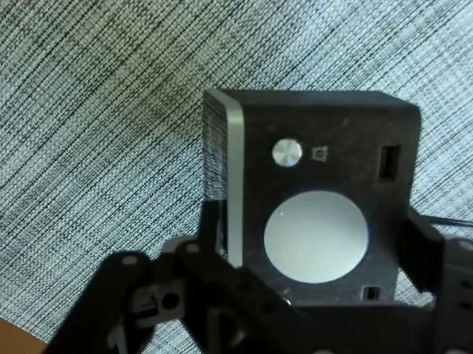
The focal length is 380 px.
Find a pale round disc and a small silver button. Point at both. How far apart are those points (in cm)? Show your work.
Pale round disc: at (316, 236), depth ≈ 14.4 cm
Small silver button: at (287, 152), depth ≈ 13.6 cm
Gap across the image ≈ 3.4 cm
Depth gap = 14.4 − 13.6 = 0.8 cm
Total distance = √(gap across the image² + depth gap²) = √(3.4² + 0.8²) = 3.5 cm
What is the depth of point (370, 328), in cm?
8.7
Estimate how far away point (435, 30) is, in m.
0.21
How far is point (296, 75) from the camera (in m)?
0.21
